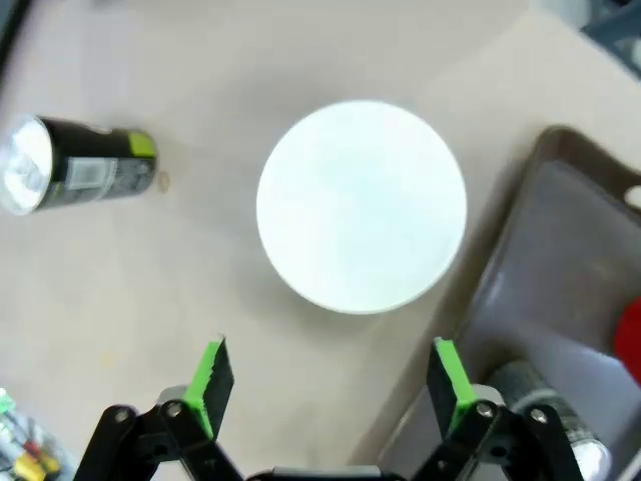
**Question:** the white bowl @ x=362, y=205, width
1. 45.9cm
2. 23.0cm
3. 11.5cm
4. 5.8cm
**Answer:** 3. 11.5cm

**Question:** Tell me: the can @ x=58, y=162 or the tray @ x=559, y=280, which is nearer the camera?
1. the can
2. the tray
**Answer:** 1. the can

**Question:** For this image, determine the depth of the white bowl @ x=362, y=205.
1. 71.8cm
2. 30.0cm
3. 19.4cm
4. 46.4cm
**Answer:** 3. 19.4cm

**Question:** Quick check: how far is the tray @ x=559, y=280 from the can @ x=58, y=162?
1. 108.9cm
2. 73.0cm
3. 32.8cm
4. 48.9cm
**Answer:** 3. 32.8cm

